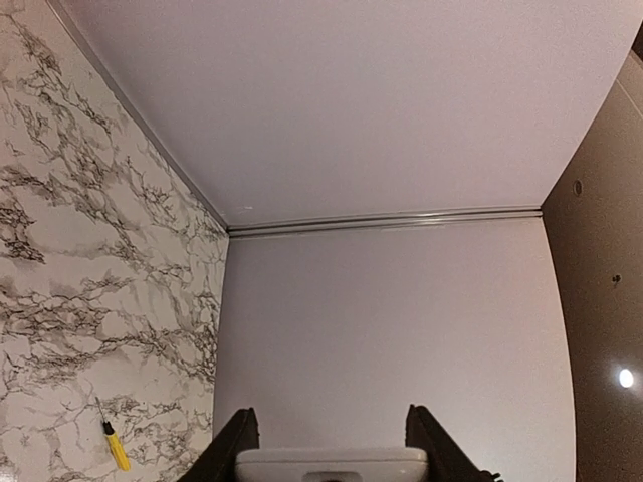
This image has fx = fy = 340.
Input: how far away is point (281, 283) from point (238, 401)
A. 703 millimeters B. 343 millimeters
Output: B
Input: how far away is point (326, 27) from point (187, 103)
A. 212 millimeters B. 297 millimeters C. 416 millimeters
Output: B
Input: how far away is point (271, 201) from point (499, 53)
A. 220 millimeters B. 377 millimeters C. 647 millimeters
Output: C
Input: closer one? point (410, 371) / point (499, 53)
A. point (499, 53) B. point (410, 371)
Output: A
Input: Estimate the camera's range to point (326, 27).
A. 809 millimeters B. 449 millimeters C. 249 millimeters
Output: B
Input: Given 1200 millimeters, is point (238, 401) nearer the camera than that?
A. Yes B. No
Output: A
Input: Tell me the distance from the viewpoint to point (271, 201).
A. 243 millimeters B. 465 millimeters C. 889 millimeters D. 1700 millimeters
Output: C
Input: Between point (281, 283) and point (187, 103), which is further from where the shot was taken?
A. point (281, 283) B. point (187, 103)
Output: A
